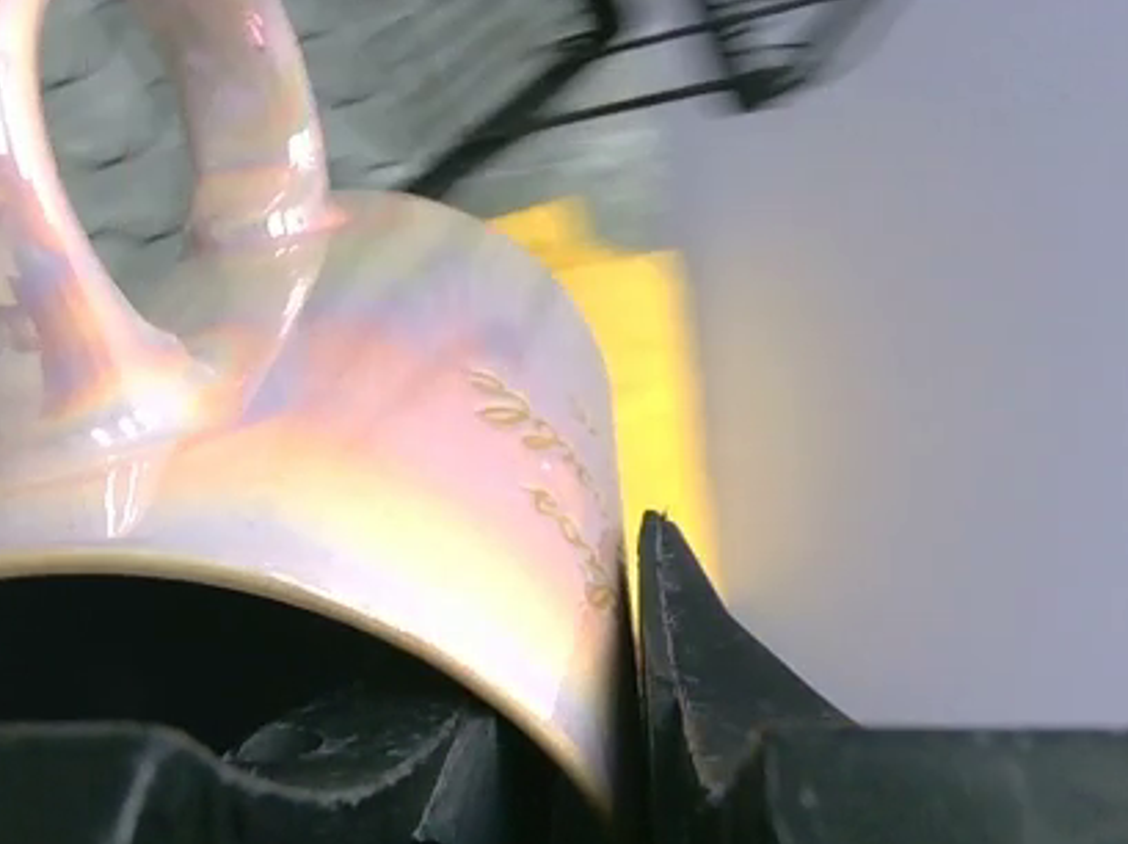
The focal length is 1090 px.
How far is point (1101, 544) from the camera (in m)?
0.622
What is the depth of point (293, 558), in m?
0.086
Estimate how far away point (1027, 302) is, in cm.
63.9
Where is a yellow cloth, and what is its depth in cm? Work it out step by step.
Position in the image: (627, 293)
Edges: (567, 200), (716, 547)
Size in pixels = sqrt((716 - 567)^2 + (547 - 200)^2) = 378 px
Actual size ≈ 26.4 cm
Distance = focal length * actual size / size in pixels = 1090 * 26.4 / 378 = 76.1 cm
